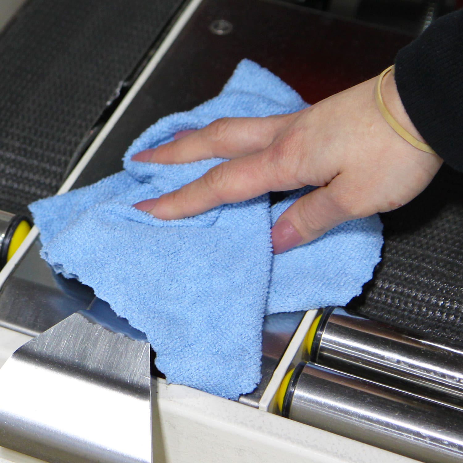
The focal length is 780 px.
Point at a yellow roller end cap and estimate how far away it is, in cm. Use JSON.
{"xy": [283, 389], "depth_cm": 47.3}
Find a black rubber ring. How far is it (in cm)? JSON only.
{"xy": [291, 389], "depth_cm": 46.6}
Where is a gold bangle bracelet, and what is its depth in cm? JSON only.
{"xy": [393, 121], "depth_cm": 46.3}
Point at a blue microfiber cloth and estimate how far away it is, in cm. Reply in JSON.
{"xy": [202, 251], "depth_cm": 49.5}
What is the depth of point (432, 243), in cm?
55.3
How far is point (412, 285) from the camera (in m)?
0.539
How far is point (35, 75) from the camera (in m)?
0.662
